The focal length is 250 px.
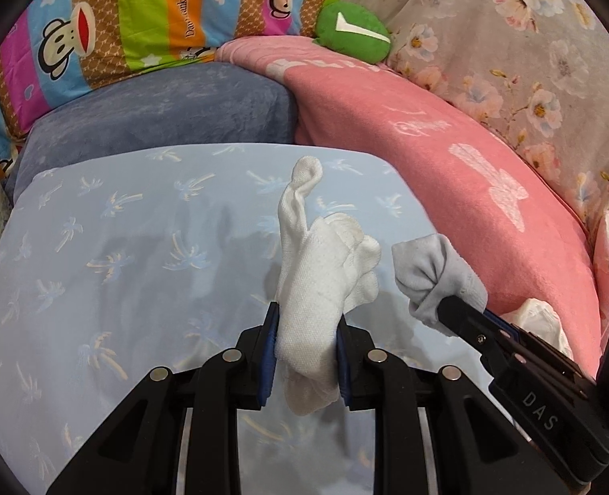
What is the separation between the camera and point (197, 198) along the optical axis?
9.75 inches

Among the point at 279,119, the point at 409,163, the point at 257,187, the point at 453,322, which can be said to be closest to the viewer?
the point at 453,322

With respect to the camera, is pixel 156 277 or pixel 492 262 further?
pixel 492 262

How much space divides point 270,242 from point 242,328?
0.290 feet

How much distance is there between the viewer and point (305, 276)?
0.101 metres

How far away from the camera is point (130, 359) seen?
5.61 inches

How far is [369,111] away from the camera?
1.380 ft

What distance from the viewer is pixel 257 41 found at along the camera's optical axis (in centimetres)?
62.0

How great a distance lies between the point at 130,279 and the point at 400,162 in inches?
17.25

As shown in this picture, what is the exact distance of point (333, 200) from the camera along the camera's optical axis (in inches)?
11.51

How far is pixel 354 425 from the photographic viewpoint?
0.152 metres

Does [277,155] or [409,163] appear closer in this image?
[277,155]

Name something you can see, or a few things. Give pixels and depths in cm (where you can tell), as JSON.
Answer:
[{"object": "green plush", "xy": [351, 28]}, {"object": "striped monkey-print pillow", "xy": [101, 37]}, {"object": "dark blue cushion", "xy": [161, 112], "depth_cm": 37.8}, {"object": "white sock", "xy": [321, 264], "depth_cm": 10.4}, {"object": "grey sock", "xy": [433, 268], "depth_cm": 13.3}]

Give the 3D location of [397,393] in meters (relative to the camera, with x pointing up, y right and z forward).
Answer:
(-0.041, 0.026, 0.057)

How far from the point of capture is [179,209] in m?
0.235

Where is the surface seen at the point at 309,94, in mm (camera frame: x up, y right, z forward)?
(356, 12, 495)

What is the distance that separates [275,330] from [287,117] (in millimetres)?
616

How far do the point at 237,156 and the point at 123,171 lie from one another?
16.3 cm
